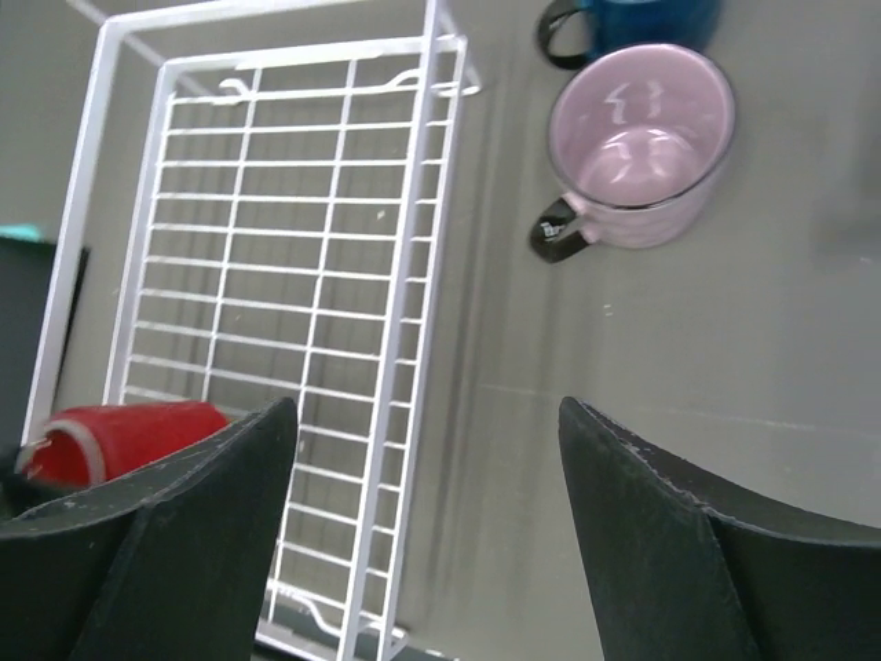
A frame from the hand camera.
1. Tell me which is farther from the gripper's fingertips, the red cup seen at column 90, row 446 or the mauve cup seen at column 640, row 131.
the mauve cup
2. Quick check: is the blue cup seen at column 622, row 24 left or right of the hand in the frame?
right
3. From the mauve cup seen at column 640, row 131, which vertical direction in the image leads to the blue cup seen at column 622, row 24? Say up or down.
up
